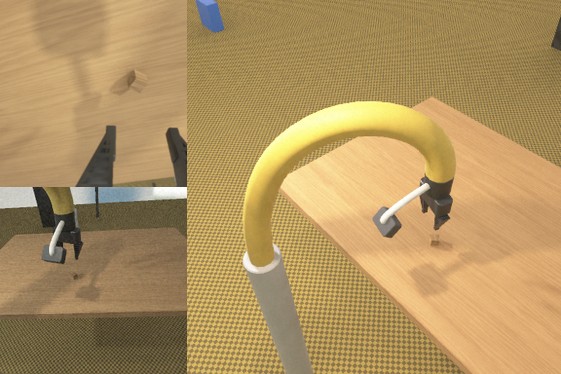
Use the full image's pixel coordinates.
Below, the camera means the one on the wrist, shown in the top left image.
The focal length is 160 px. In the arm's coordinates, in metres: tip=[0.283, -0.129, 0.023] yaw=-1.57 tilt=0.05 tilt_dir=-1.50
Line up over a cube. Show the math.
Cube: pixel (137, 81)
Going straight down, the gripper lands at: (129, 57)
Gap right in the image ≈ 0.012 m
Gap up in the image ≈ -0.024 m
Image right, in the arm's axes = (cos(yaw), sin(yaw)) = (cos(-1.57), sin(-1.57)) = (0.001, -1.000)
Image up, in the arm's axes = (-sin(yaw), cos(yaw)) = (1.000, 0.001)
Move = gap right · image right + gap up · image up = 0.012 · (0.001, -1.000) + (-0.024) · (1.000, 0.001) = (-0.024, -0.012) m
New position = tip + move = (0.283, -0.129) + (-0.024, -0.012) = (0.259, -0.141) m
Distance to move = √((-0.024)² + (-0.012)²) = 0.027 m
Lined up to begin with (within 0.02 m)? 0.027 ≥ 0.02, so no
